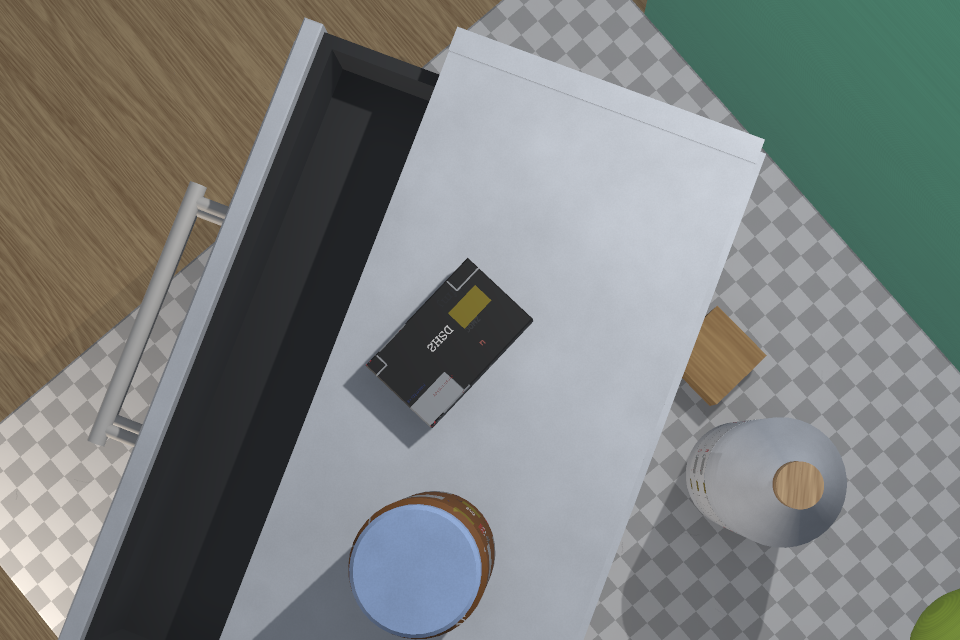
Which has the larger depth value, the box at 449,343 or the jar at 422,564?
the box

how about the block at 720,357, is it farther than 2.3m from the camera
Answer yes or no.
no

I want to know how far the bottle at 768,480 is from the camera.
1.01m

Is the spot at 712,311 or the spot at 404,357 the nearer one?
the spot at 404,357

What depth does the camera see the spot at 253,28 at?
2.23m

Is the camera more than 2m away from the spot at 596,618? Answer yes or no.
no

